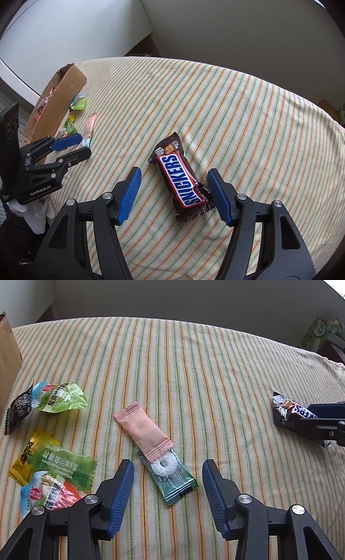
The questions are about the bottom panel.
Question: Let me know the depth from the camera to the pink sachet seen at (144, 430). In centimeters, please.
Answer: That's 13.5cm.

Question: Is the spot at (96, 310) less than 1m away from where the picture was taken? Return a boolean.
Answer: True

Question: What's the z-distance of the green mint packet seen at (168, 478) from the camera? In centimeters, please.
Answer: Its depth is about 12.0cm.

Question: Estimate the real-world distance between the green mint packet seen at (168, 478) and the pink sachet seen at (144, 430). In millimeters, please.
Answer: roughly 39mm

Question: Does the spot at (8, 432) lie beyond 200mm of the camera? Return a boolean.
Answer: False

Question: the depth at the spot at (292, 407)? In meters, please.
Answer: It's 0.163m away.

